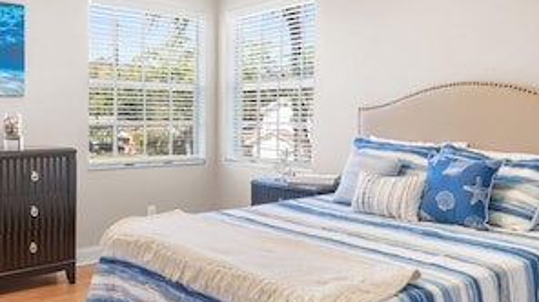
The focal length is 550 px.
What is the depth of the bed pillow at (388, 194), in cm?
281.8
